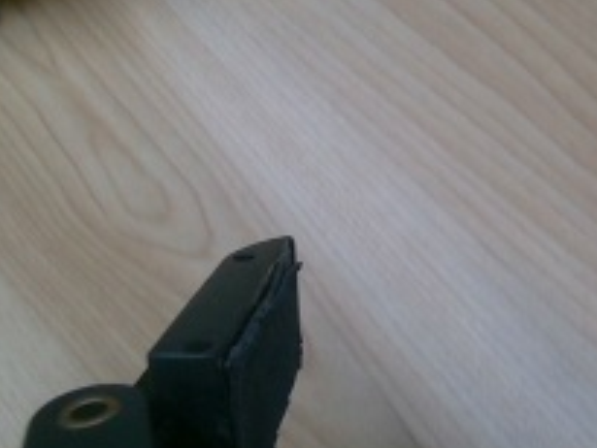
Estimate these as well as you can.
How far does the camera sit from the surface at x=208, y=408? Reply in plain English.
=> The camera is 2.7 in from the surface at x=208, y=408.
Give me the range from the camera to the surface at x=135, y=336. Reply in plain English.
=> Maybe 5.7 in.
please estimate depth for the surface at x=21, y=304
Reply in plain English.
=> About 5.8 in from the camera.
distance camera the surface at x=88, y=234
Reply in plain English.
=> 6.2 in, roughly.
What's the depth to the surface at x=499, y=368? Reply in plain English.
=> Its depth is about 5.7 in.
Let me check the distance from the surface at x=53, y=292 to the surface at x=208, y=408. Reply in plain English.
=> About 3.6 in.
How far away from the viewer does the surface at x=18, y=359 sit? Reply in plain English.
=> Its depth is about 5.6 in.
Would you say the surface at x=53, y=292 lies more than 3 in from where the camera is? Answer yes or no.
=> Yes.
